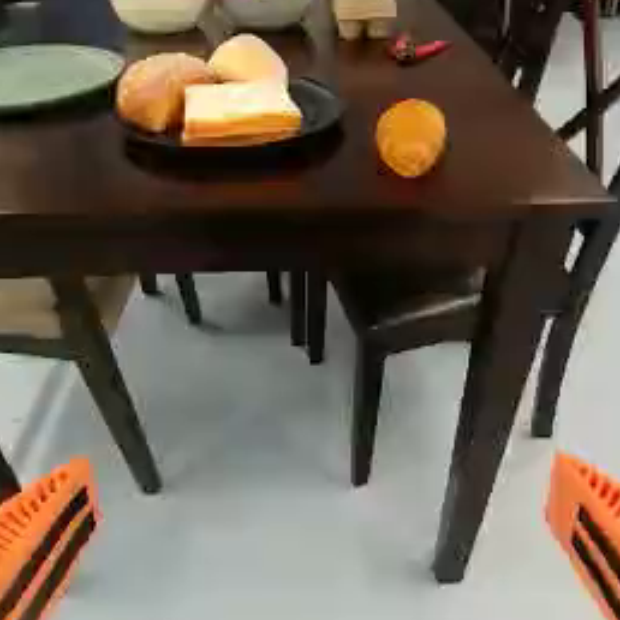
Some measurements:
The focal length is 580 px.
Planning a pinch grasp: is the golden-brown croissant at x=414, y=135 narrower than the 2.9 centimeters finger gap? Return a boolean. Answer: false
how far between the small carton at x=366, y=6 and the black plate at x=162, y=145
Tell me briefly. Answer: About 52.4 centimeters, straight-line.
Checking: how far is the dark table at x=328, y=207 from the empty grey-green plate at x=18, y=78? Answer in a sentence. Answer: It comes to 52.4 centimeters.
